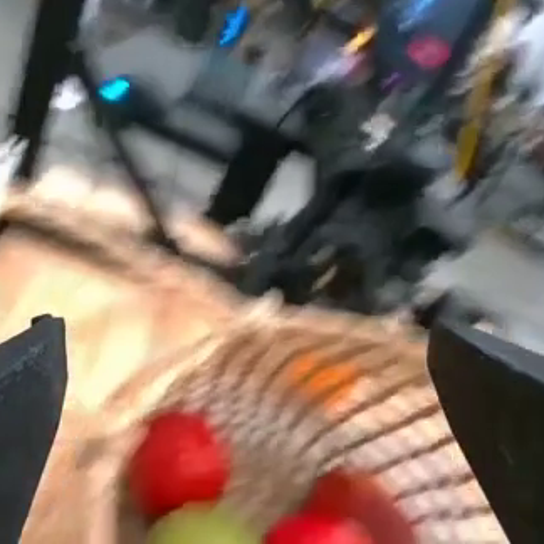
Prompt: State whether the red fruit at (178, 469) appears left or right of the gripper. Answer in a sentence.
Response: For alignment with the red fruit at (178, 469), the direction of travel is left.

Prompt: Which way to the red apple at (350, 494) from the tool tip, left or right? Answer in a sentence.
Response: To line up with the red apple at (350, 494), the gripper must shift right.

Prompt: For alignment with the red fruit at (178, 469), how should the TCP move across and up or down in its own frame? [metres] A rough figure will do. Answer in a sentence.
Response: The in-plane displacement from the gripper axis to the red fruit at (178, 469) amounts to 0.03 m left and 0.22 m down.

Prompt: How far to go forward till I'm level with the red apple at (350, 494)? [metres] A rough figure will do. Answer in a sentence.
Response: The forward offset of the red apple at (350, 494) from the gripper's fingertips along the gripper's axis is 0.23 m.

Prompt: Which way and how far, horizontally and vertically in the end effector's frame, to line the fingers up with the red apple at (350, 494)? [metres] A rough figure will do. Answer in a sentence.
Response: To line the gripper up with the red apple at (350, 494) in its own frame, it should move 0.10 m right and 0.27 m down.

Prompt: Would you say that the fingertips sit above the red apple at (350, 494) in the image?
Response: Yes.

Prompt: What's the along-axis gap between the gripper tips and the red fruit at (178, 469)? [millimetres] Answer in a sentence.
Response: For the fingertips to be even with the red fruit at (178, 469), the arm must advance 199 mm.

